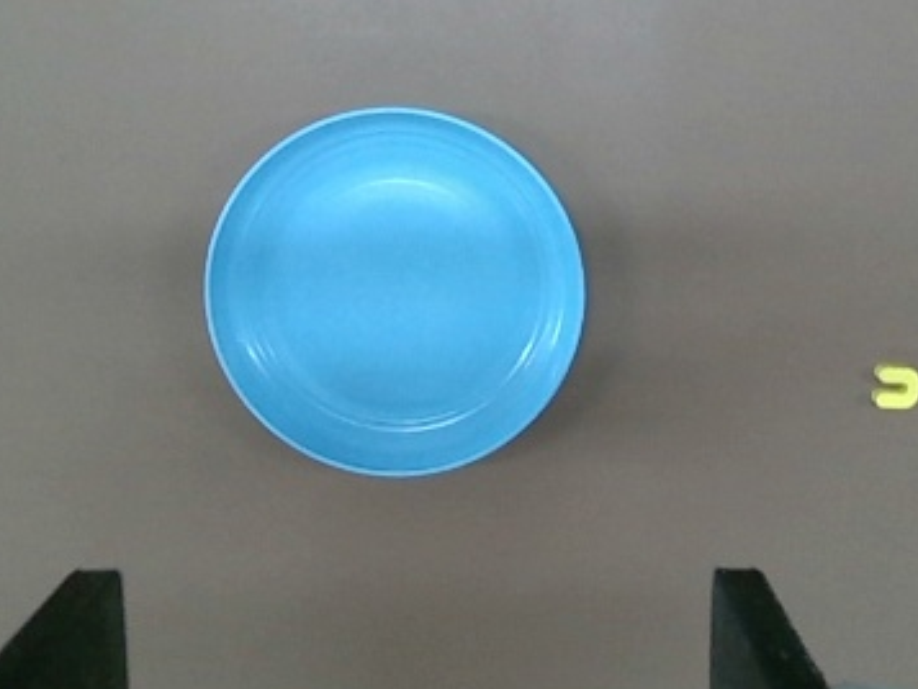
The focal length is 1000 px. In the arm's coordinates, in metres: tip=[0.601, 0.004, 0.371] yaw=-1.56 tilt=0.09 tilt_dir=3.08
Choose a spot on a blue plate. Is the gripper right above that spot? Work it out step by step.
Blue plate: at (392, 291)
Where the gripper would land: (469, 204)
Error right in the image ≈ -0.044 m
Error up in the image ≈ -0.048 m
Image right, in the arm's axes = (cos(yaw), sin(yaw)) = (cos(-1.56), sin(-1.56)) = (0.011, -1.000)
Image up, in the arm's axes = (-sin(yaw), cos(yaw)) = (1.000, 0.011)
Move = error right × image right + error up × image up = -0.044 × (0.011, -1.000) + (-0.048) × (1.000, 0.011) = (-0.048, 0.043) m
Goal = tip + move = (0.601, 0.004) + (-0.048, 0.043) = (0.553, 0.047) m
Length of the move = √((-0.048)² + 0.043²) = 0.064 m
Lined up (within 0.02 m)? 0.064 ≥ 0.02, so no
